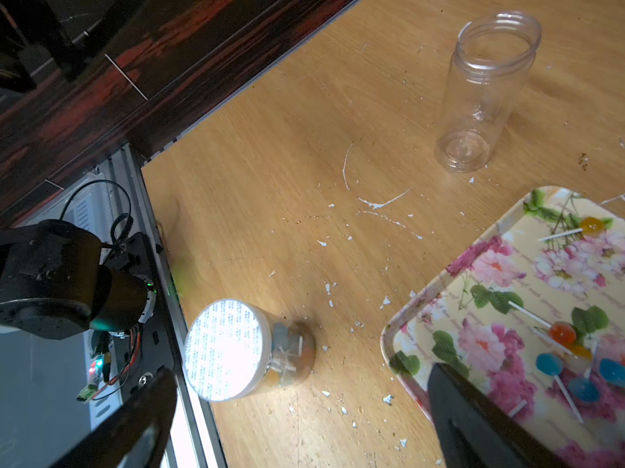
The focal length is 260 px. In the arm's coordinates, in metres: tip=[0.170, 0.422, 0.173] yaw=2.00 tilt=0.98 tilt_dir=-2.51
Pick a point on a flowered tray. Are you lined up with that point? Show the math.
Flowered tray: pixel (588, 281)
Spot straight below the gripper: (353, 380)
Offset right in the picture: about 0.191 m
Offset up in the picture: about 0.064 m
Picture right, in the arm's axes = (cos(yaw), sin(yaw)) = (cos(2.00), sin(2.00)) = (-0.416, 0.909)
Picture up, in the arm's axes = (-sin(yaw), cos(yaw)) = (-0.909, -0.416)
Move = offset right * picture right + offset up * picture up = 0.191 * (-0.416, 0.909) + 0.064 * (-0.909, -0.416) = (-0.138, 0.147) m
Target = tip + move = (0.170, 0.422) + (-0.138, 0.147) = (0.032, 0.569) m
Distance to move = sqrt((-0.138)^2 + 0.147^2) = 0.202 m
Lined up (within 0.02 m)? 0.202 >= 0.02, so no
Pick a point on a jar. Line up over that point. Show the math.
Jar: pixel (500, 39)
Spot straight below the gripper: (353, 380)
Offset right in the picture: about 0.146 m
Offset up in the picture: about 0.218 m
Picture right, in the arm's axes = (cos(yaw), sin(yaw)) = (cos(2.00), sin(2.00)) = (-0.416, 0.909)
Picture up, in the arm's axes = (-sin(yaw), cos(yaw)) = (-0.909, -0.416)
Move = offset right * picture right + offset up * picture up = 0.146 * (-0.416, 0.909) + 0.218 * (-0.909, -0.416) = (-0.259, 0.042) m
Target = tip + move = (0.170, 0.422) + (-0.259, 0.042) = (-0.089, 0.464) m
Distance to move = sqrt((-0.259)^2 + 0.042^2) = 0.262 m
Already lined up (within 0.02 m)? 0.262 >= 0.02, so no
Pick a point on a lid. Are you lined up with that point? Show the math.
Lid: pixel (229, 338)
Spot straight below the gripper: (353, 380)
Offset right in the picture: about -0.058 m
Offset up in the picture: about 0.020 m
Picture right, in the arm's axes = (cos(yaw), sin(yaw)) = (cos(2.00), sin(2.00)) = (-0.416, 0.909)
Picture up, in the arm's axes = (-sin(yaw), cos(yaw)) = (-0.909, -0.416)
Move = offset right * picture right + offset up * picture up = -0.058 * (-0.416, 0.909) + 0.020 * (-0.909, -0.416) = (0.006, -0.061) m
Target = tip + move = (0.170, 0.422) + (0.006, -0.061) = (0.176, 0.361) m
Distance to move = sqrt(0.006^2 + (-0.061)^2) = 0.061 m
Lined up (within 0.02 m)? 0.061 >= 0.02, so no
